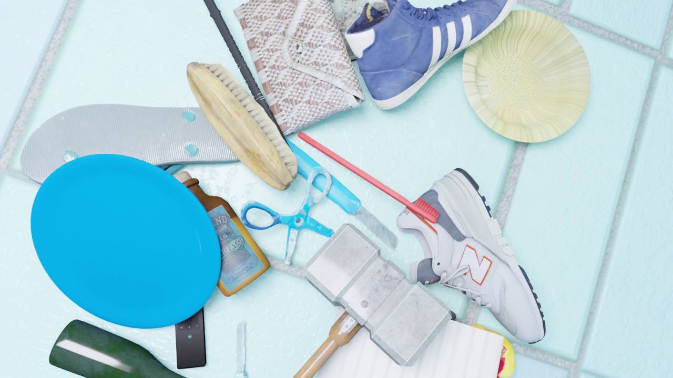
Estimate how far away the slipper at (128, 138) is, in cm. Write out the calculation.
Edges: (20, 160), (221, 138)
Actual size parallel to the image plane ~ 25.2 cm
Size in pixels = sqrt((221 - 20)**2 + (160 - 138)**2) = 202 px
Focal length ~ 480 px
Depth = focal length * actual size / size in pixels = 480 * 25.2 / 202 = 59.9 cm
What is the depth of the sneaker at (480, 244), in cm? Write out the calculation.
Edges: (441, 178), (532, 343)
Actual size parallel to the image plane ~ 24.4 cm
Size in pixels = sqrt((532 - 441)**2 + (343 - 178)**2) = 188 px
Depth = focal length * actual size / size in pixels = 480 * 24.4 / 188 = 62.3 cm
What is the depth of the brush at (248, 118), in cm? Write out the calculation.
Edges: (192, 62), (289, 184)
Actual size parallel to the image plane ~ 19.1 cm
Size in pixels = sqrt((289 - 192)**2 + (184 - 62)**2) = 156 px
Depth = focal length * actual size / size in pixels = 480 * 19.1 / 156 = 58.8 cm
